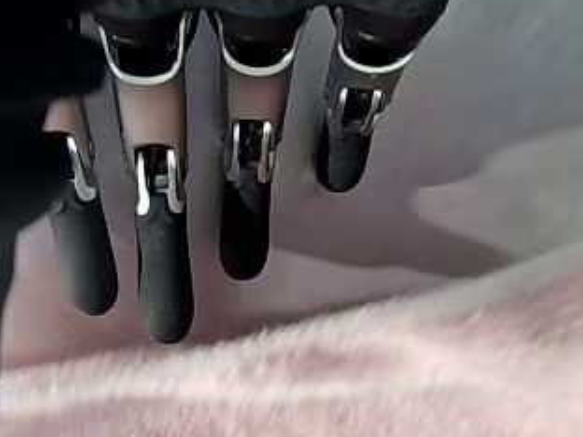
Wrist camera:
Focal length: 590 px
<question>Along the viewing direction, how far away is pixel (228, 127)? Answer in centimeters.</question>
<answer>14.3 cm.</answer>
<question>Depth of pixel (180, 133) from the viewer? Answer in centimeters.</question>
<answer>13.6 cm.</answer>
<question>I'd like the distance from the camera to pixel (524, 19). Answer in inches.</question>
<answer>6.5 in.</answer>
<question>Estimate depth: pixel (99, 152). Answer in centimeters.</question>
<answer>13.9 cm.</answer>
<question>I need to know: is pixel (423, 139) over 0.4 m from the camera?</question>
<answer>No.</answer>
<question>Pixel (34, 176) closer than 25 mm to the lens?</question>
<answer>No.</answer>
